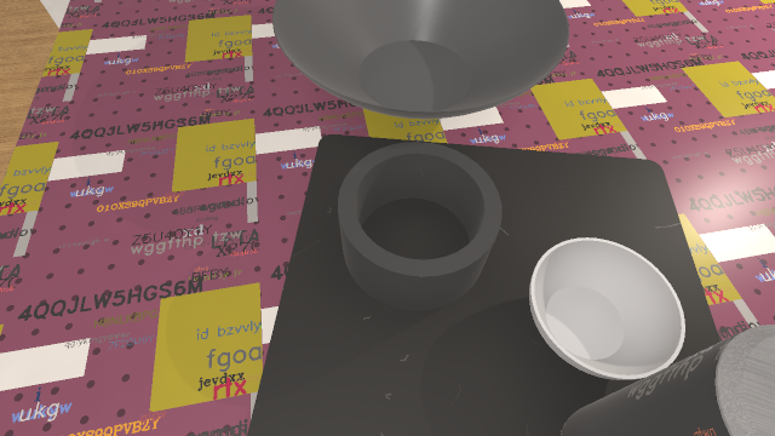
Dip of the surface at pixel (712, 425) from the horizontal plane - 90°
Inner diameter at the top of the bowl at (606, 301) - 3.0 inches
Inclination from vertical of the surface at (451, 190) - 0°
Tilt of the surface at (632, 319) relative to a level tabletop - 49°
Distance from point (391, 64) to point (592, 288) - 9.7 inches
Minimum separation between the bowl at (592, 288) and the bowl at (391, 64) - 3.7 inches
